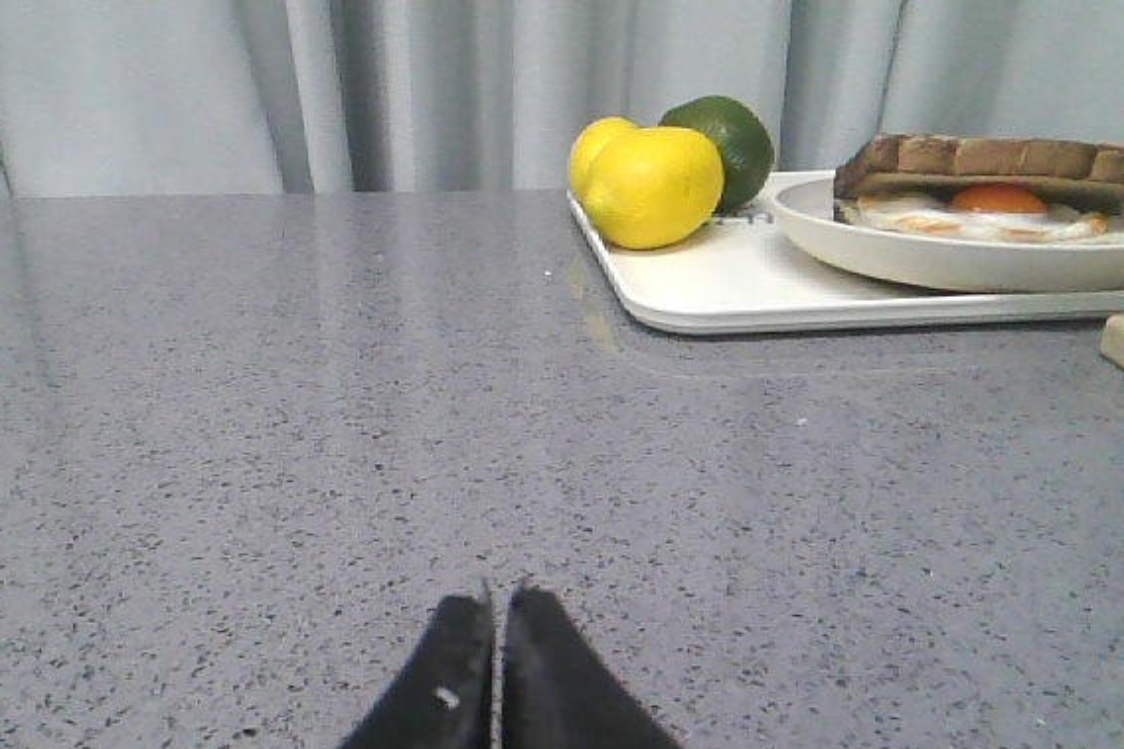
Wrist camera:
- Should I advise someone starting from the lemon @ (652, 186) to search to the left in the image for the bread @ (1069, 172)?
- no
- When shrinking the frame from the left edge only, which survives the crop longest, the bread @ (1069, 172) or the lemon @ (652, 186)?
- the bread
